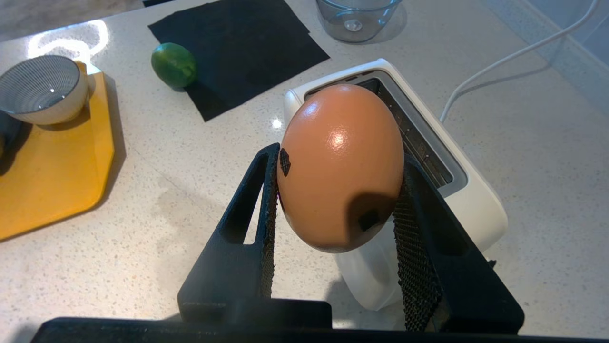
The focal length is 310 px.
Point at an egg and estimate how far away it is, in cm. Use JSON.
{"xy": [341, 150], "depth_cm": 7.9}
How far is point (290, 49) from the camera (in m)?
0.559
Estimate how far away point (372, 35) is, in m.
0.551
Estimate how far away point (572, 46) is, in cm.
51.0
